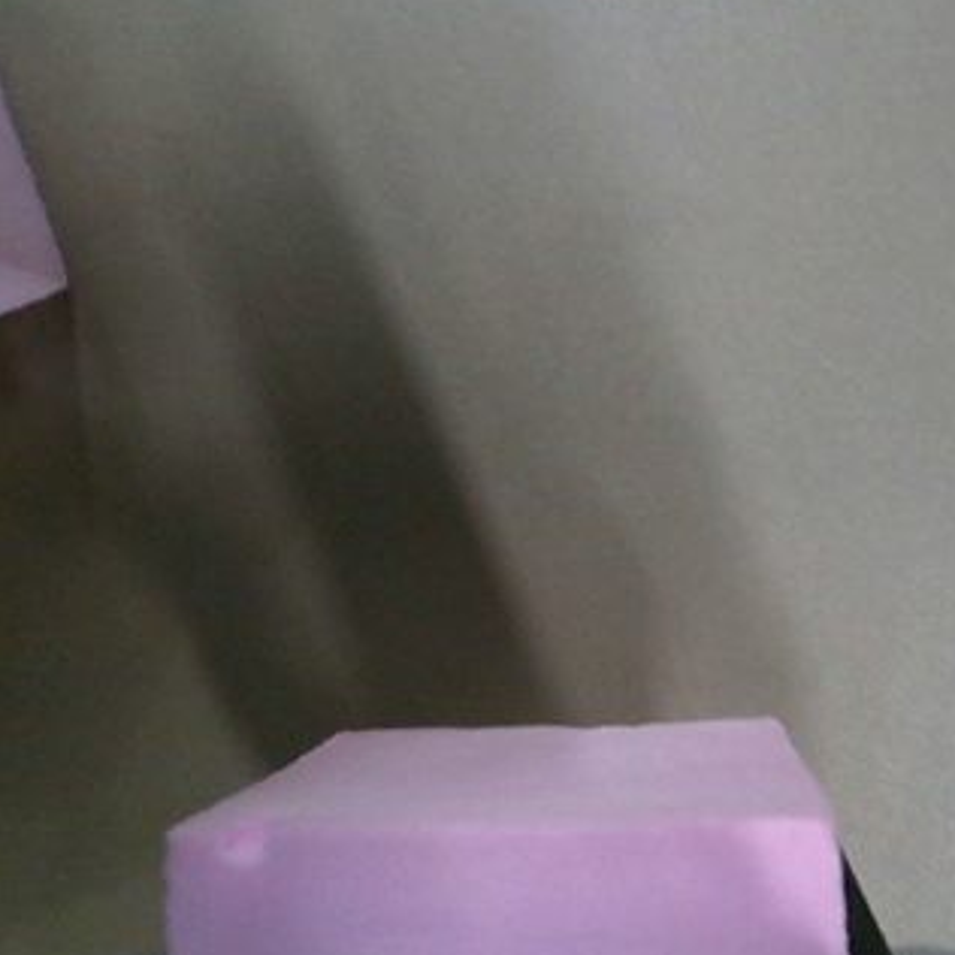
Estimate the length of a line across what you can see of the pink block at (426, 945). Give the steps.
True size: about 6.2 cm
Edges: (170, 945), (844, 945)
Size in the image = 844 - 170 = 674 px
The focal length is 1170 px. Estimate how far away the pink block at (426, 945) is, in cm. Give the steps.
Distance = focal length * true size / size in the image = 1170 * 6.2 / 674 = 10.8 cm
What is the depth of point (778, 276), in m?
0.214
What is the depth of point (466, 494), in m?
0.217
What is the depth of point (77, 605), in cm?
22.2
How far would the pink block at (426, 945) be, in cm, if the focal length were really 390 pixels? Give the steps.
Distance = focal length * true size / size in the image = 390 * 6.2 / 674 = 3.6 cm
